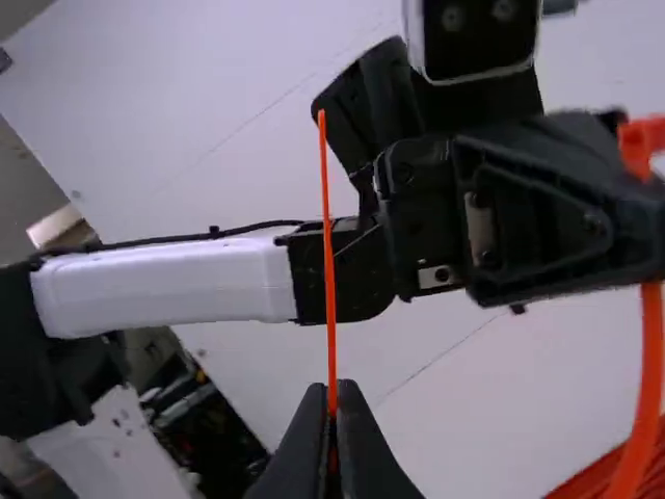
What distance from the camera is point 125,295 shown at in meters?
0.270

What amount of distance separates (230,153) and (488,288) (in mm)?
696

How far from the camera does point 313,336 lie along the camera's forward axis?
2.634 feet

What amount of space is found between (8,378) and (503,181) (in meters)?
0.323

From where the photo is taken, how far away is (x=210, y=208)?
770 millimetres

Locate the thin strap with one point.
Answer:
[327,260]

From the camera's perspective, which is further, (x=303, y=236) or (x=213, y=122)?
(x=213, y=122)

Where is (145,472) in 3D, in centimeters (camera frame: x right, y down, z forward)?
(-15.2, 17.7, 32.7)

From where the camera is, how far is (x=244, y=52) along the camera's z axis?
743 mm

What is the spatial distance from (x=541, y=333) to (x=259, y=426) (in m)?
0.561

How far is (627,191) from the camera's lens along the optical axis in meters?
0.085

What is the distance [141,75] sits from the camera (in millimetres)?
739

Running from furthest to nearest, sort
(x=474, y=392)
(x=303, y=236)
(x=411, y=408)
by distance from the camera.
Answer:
(x=411, y=408) → (x=474, y=392) → (x=303, y=236)

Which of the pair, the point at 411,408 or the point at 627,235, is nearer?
the point at 627,235

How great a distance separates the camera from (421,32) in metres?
0.137

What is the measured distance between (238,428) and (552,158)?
5.646 ft

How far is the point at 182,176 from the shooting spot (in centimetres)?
76.1

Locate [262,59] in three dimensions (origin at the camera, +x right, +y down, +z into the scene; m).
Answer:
(-0.132, -0.357, 0.745)
